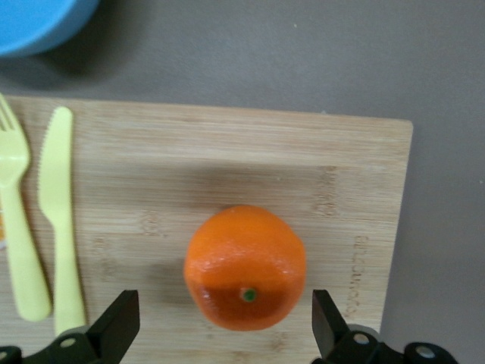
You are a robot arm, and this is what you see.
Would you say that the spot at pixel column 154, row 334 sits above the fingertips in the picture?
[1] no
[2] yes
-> [1] no
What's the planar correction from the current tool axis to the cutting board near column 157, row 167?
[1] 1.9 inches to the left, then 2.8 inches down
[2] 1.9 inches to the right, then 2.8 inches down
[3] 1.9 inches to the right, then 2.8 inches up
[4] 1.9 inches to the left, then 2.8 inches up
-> [4] 1.9 inches to the left, then 2.8 inches up
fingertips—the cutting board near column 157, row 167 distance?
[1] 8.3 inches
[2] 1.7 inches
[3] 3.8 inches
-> [3] 3.8 inches
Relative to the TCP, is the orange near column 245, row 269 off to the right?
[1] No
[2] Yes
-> [2] Yes
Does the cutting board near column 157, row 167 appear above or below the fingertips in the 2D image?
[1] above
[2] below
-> [1] above
